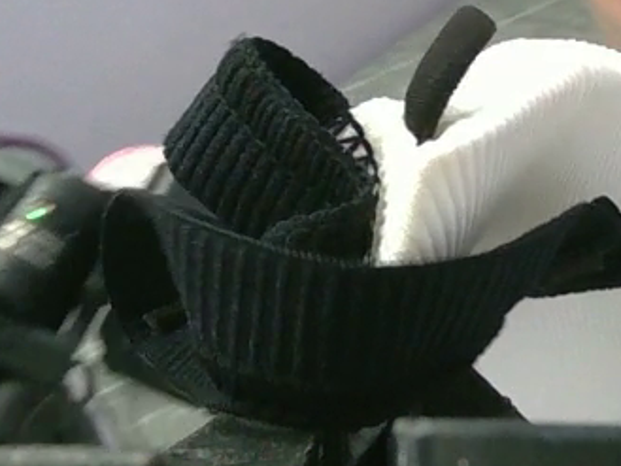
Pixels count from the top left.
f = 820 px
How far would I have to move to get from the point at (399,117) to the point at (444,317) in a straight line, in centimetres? It comes to 2.6 centimetres.
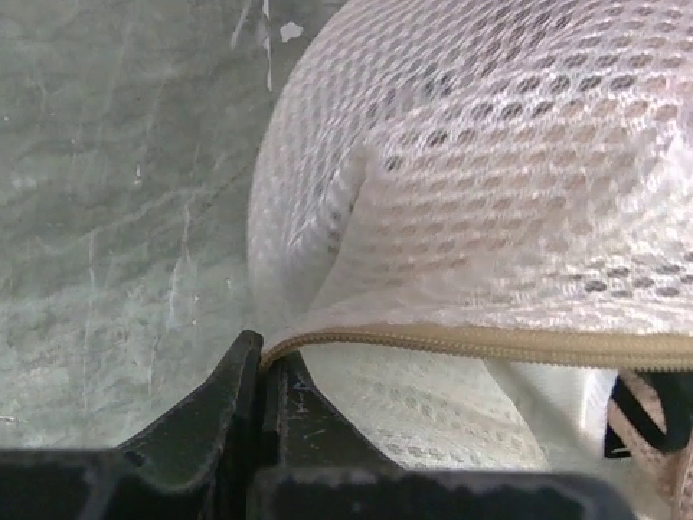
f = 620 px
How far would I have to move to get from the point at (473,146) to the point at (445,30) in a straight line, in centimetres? It comes to 2.7 centimetres.
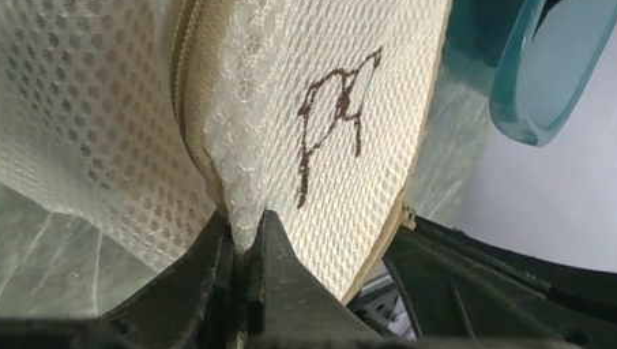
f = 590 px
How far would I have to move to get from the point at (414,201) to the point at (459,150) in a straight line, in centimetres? It comes to 9.0 centimetres.
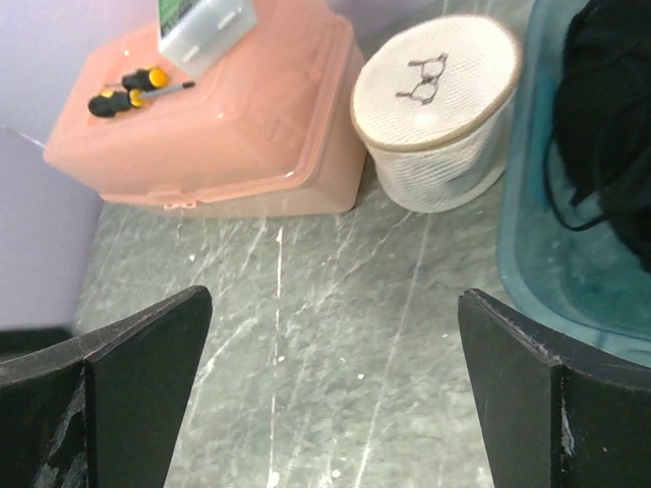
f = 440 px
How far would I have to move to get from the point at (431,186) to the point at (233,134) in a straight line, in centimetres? It comes to 18.9 centimetres.
